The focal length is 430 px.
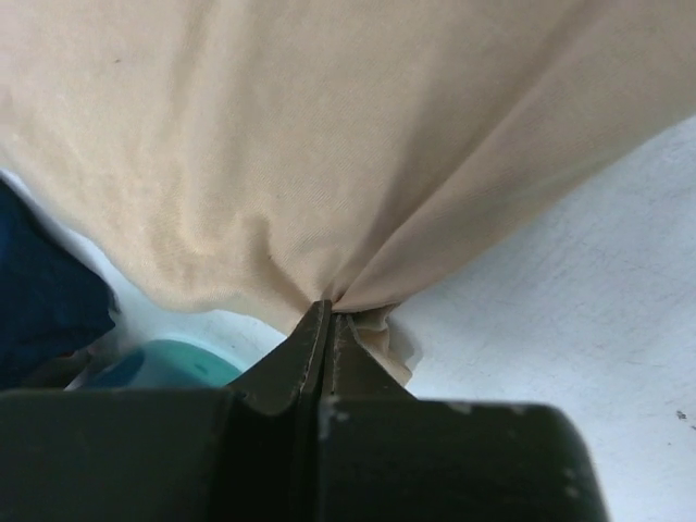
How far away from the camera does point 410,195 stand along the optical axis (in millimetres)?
119

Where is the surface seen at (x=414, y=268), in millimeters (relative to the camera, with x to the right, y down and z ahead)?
(21, 1, 131)

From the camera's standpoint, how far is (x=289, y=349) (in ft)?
0.33

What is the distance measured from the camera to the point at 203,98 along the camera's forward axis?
0.12 metres

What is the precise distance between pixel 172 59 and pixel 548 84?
10.1 centimetres

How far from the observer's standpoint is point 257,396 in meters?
0.07

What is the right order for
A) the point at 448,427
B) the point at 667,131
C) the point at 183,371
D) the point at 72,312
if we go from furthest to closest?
1. the point at 183,371
2. the point at 72,312
3. the point at 667,131
4. the point at 448,427

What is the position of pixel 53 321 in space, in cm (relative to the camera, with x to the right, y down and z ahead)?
(-14.1, 2.7, 20.5)

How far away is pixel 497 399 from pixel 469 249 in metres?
0.08

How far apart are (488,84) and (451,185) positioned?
0.084 feet

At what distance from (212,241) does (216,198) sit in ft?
0.07

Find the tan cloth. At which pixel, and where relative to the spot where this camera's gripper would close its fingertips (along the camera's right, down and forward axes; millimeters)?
(327, 163), offset (0, -46, -27)

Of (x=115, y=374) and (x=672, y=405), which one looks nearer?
(x=672, y=405)

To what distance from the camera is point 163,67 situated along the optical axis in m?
0.12

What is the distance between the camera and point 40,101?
15.1 centimetres

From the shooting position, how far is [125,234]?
0.569ft

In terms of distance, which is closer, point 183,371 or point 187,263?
point 187,263

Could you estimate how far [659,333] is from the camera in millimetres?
118
